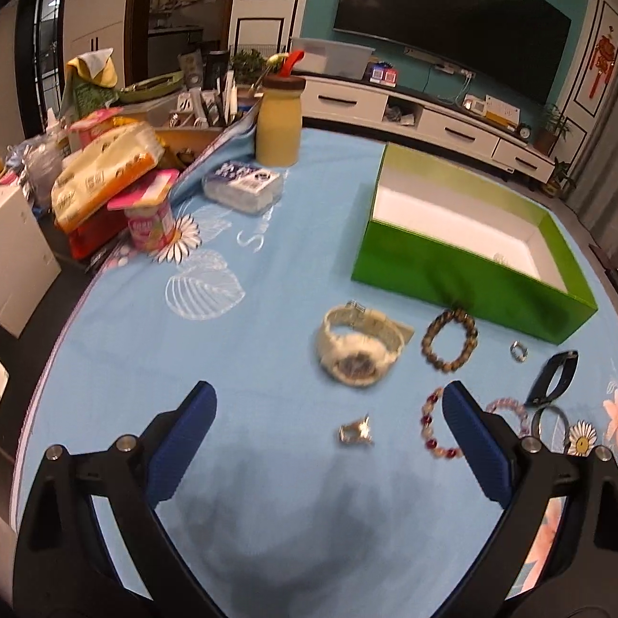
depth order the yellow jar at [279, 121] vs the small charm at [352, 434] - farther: The yellow jar
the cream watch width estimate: 6 cm
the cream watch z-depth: 20 cm
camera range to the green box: 37 cm
